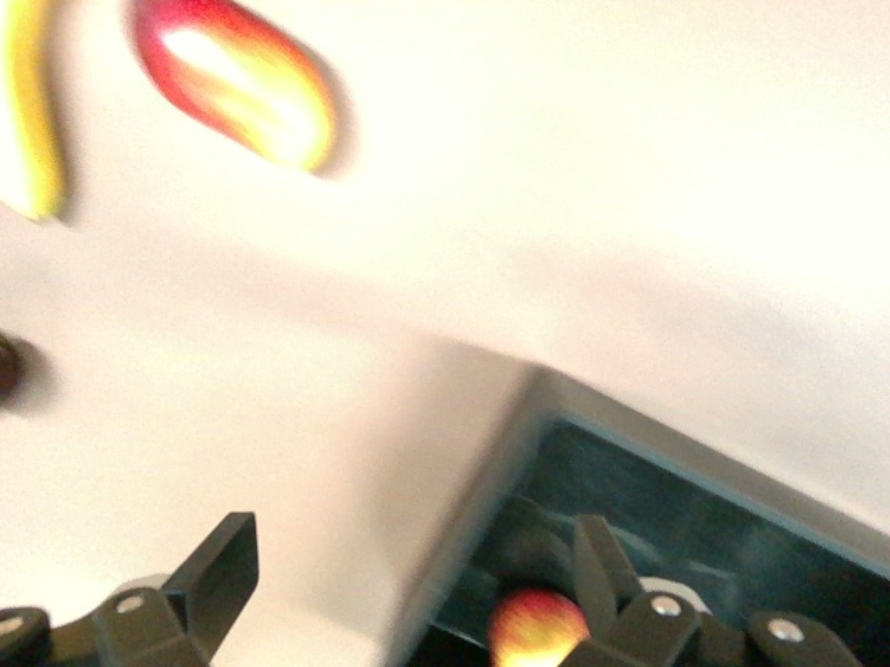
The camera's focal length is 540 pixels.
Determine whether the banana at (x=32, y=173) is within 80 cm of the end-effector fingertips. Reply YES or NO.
YES
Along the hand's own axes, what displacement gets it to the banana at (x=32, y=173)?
left by 24.1 cm, up by 14.8 cm and forward by 17.1 cm
